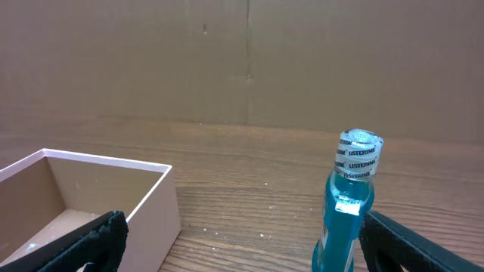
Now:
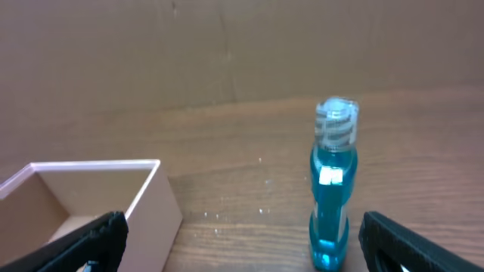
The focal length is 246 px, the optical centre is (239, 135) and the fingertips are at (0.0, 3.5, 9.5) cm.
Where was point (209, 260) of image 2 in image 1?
out of view
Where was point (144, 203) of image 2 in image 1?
[148, 208]
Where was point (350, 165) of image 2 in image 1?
[368, 198]
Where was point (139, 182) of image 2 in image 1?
[147, 185]
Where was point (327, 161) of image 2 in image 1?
[344, 189]
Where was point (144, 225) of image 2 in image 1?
[144, 230]
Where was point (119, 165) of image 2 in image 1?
[130, 163]
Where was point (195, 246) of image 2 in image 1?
[190, 261]
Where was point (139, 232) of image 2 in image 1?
[138, 237]
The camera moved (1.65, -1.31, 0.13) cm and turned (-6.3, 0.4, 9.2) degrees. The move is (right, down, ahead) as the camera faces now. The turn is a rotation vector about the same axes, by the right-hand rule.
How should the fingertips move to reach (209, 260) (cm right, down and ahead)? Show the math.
In image 1: out of view, so can't triangulate
Depth by eye ≈ 28.5 cm
Right of the camera = (x - centre x) · depth / focal length = (209 - 239) · 28.5 / 246 = -3.5 cm
Down from the camera = (y - centre y) · depth / focal length = (260 - 135) · 28.5 / 246 = 14.5 cm
From the fingertips = (right, down, depth) - fingertips = (-3.5, 14.5, 28.5) - (0.0, 3.5, 9.5) = (-3.5, 11.0, 19.0) cm
Between the fingers? no
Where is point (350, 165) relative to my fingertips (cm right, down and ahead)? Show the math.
In image 1: (368, 198)
Lens distortion: small
Without the rotation = (368, 198) rotated by (6.3, -0.4, -9.2) degrees = (370, 149)
Disparity in x = 370 - 350 = 20 px
Pixels from centre = 370 - 239 = 131 px
Depth = (focal length · move right - pixels from centre · move ahead) / disparity = (246 · 1.65 - 131 · 0.13) / 20 = (405.9 - 17.03) / 20 = 388.87 / 20 = 19.4 cm
Right of the camera = (x - centre x) · depth / focal length = (350 - 239) · 19.4 / 246 = 8.8 cm
Down from the camera = (y - centre y) · depth / focal length = (165 - 135) · 19.4 / 246 = 2.4 cm
From the fingertips = (right, down, depth) - fingertips = (8.8, 2.4, 19.4) - (0.0, 3.5, 9.5) = (8.8, -1.1, 9.9) cm
Between the fingers? no
